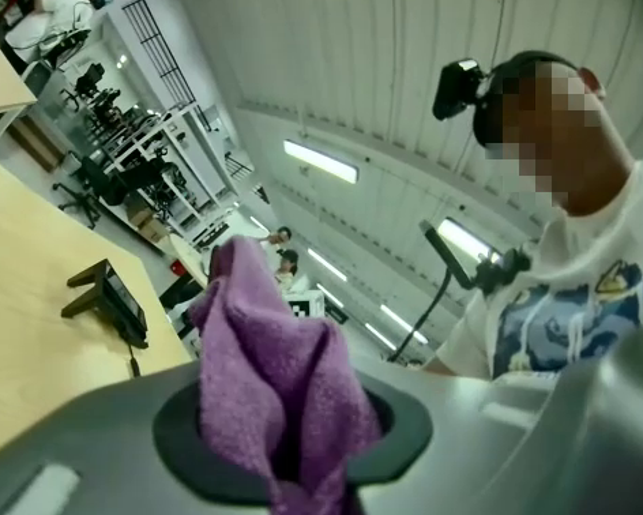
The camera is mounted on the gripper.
### From where this photo was taken, how far away is the point at [138, 146]? Use feet. Reply in plain English.
It's 5.0 ft away.

### Compare the point at [367, 91] with the point at [450, 293]: which one is closer to the camera? Reply in plain English.
The point at [367, 91] is closer to the camera.

### What distance separates the point at [249, 89] from the camera? Use feet. Reply in plain English.
7.4 ft.

### distance the point at [172, 308] and the point at [472, 205]
Use feet. Reply in plain English.
It's about 9.7 ft.

### How far is the point at [450, 293] from the point at [138, 146]? Use feet. Reply in plain English.
Close to 14.1 ft.

